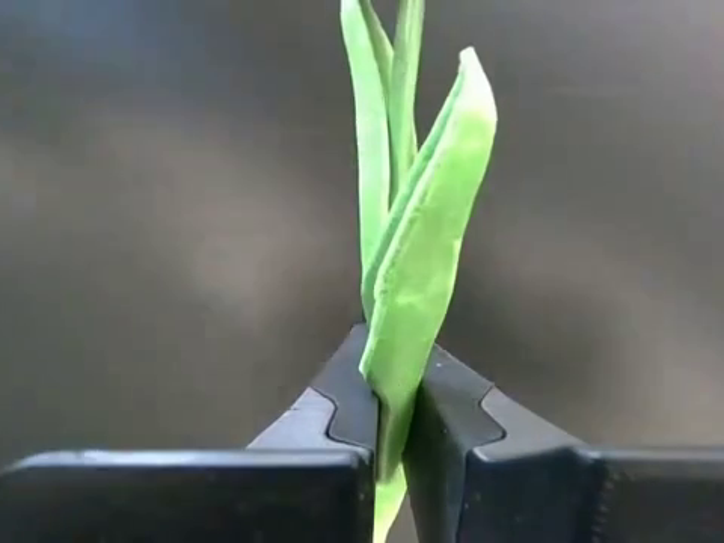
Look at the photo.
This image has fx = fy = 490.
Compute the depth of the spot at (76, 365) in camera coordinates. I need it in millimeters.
183 mm
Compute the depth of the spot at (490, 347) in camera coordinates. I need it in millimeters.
162 mm
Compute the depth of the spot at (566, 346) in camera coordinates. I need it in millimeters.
159 mm
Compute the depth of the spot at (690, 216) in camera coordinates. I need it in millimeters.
153 mm
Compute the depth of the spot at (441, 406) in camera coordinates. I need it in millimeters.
70 mm
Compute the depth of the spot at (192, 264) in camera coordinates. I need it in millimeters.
176 mm
